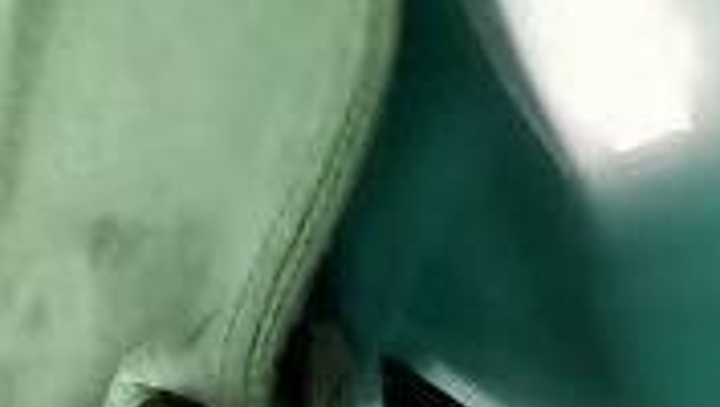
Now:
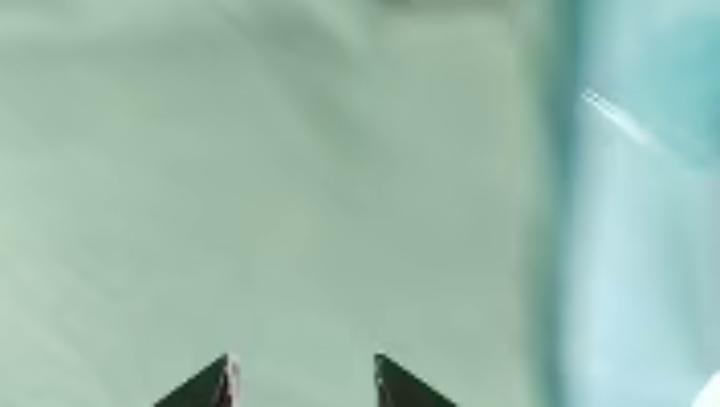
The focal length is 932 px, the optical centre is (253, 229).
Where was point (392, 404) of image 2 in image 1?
on the gripper
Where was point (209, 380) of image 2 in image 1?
on the gripper
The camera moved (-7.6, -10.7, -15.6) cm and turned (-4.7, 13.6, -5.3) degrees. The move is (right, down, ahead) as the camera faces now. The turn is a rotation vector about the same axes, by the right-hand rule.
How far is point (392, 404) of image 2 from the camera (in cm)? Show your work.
Same point in image 1: it moves with the camera, so can't triangulate
Depth ≈ 16.7 cm
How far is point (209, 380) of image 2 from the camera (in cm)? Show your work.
Same point in image 1: it moves with the camera, so can't triangulate
Depth ≈ 18.2 cm
